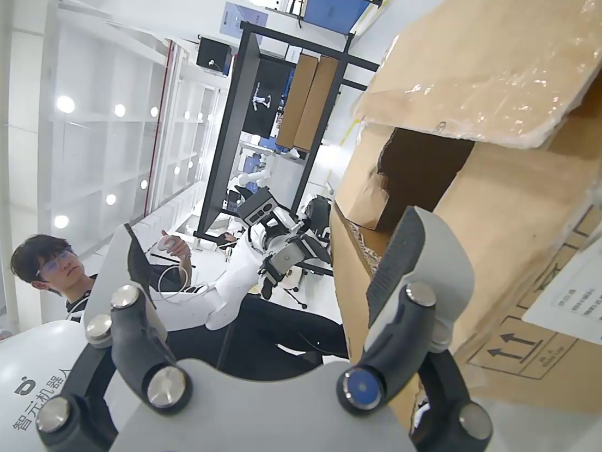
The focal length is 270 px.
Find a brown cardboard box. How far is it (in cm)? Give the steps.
Pixel: (305, 67)
Endpoints: (283, 146), (309, 55)
Span in the image = √((309 - 283)² + (146 - 55)²) = 95 px
Actual span ≈ 30.4 cm
Depth = focal length · actual span / span in the image = 270 · 30.4 / 95 = 86.4 cm
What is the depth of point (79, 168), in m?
3.887
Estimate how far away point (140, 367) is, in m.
0.062
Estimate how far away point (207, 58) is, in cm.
360.1
